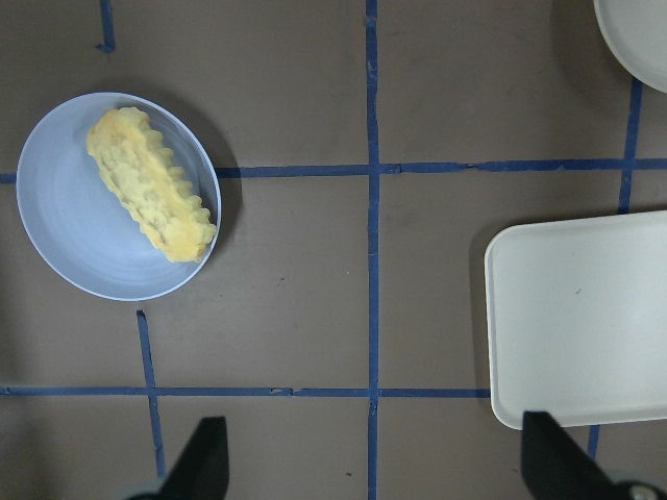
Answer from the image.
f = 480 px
How far does the point at (381,97) lie from the point of view of this shot? It's about 44.8 centimetres away.
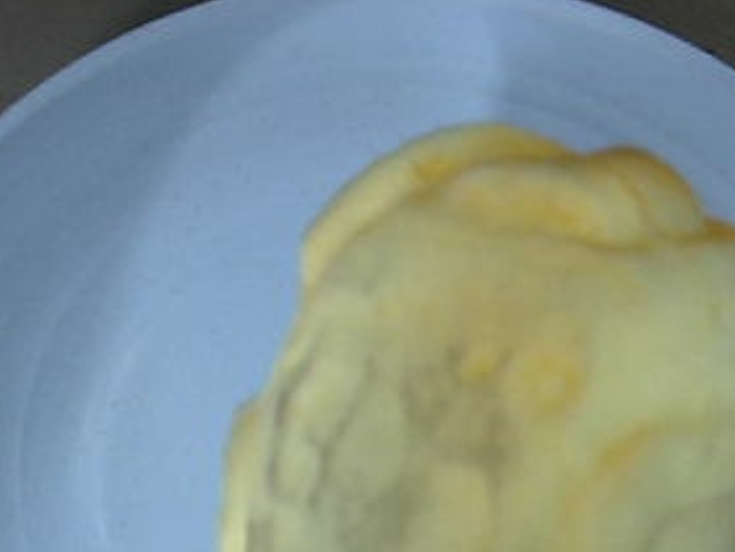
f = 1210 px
How far does the point at (564,19) lie from the point of view of this shot? It's about 19.1 centimetres away.
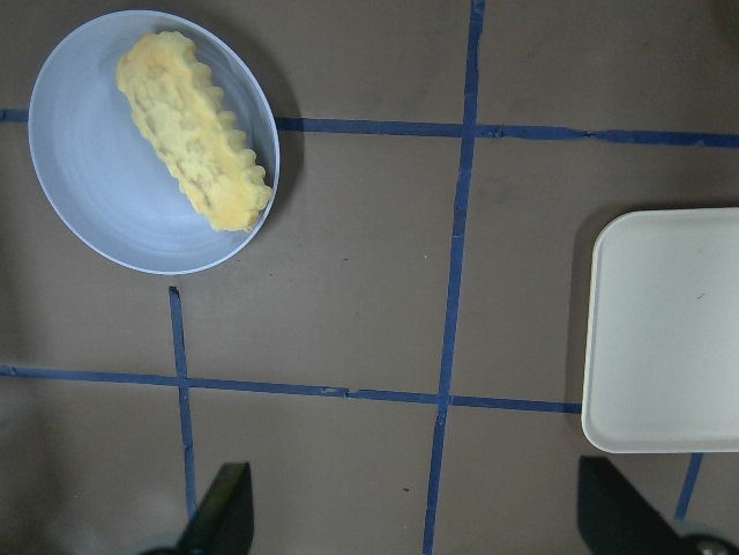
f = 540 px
How far does the point at (7,524) lie from the point of view of this shot? It's about 57.8 centimetres away.
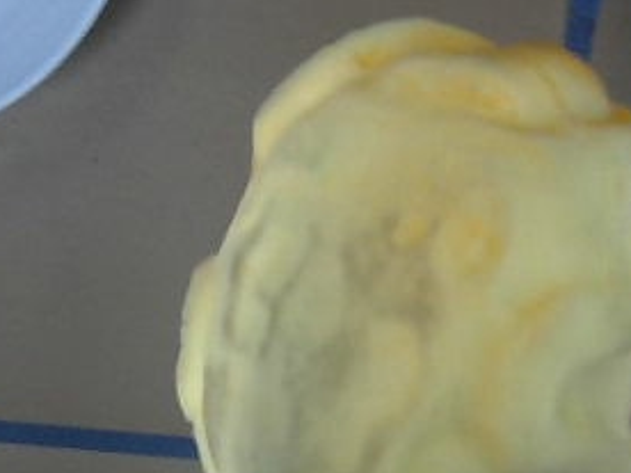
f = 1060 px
How far does the point at (369,396) lie from the point of view of this shot? It's about 12.9 centimetres away.
